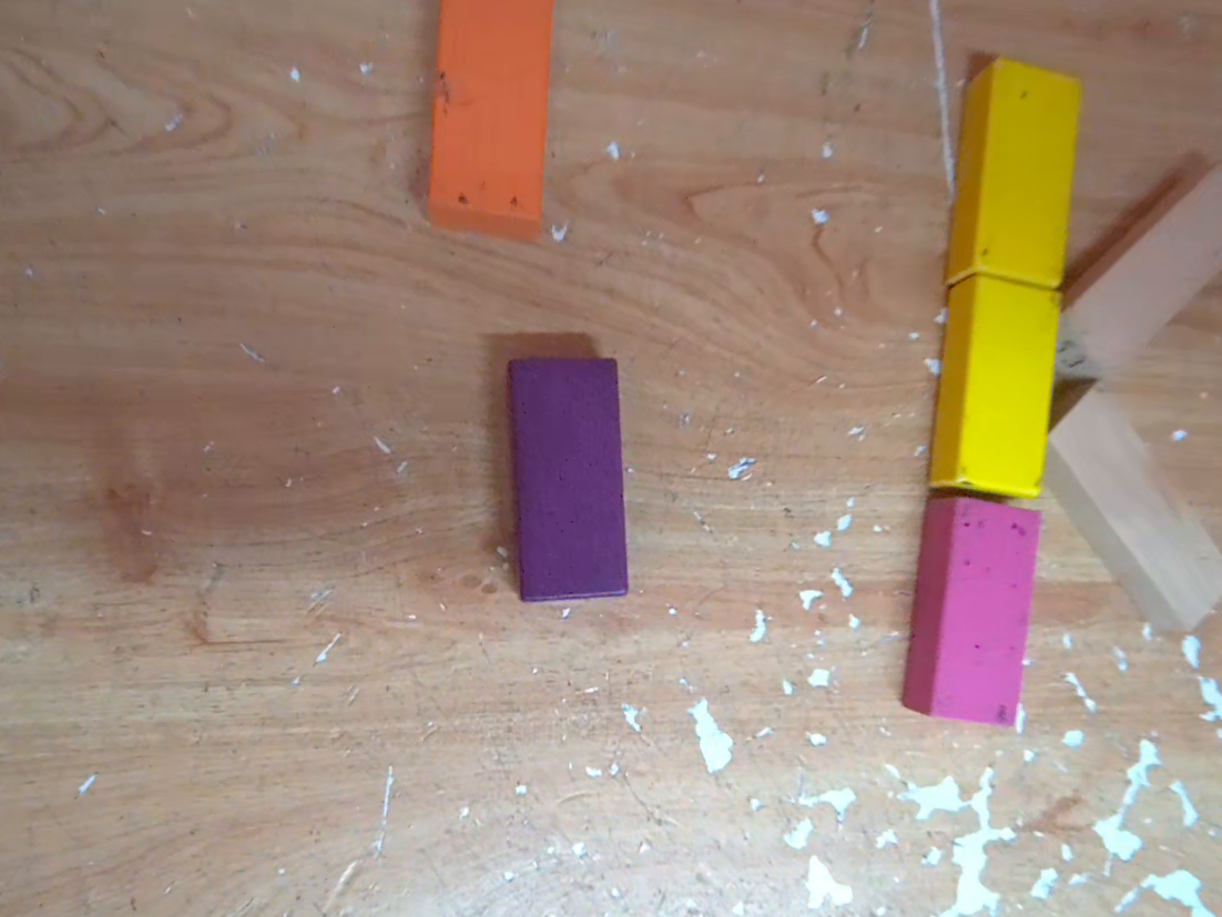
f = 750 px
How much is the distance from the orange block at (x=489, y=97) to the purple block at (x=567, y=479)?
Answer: They're about 94 mm apart.
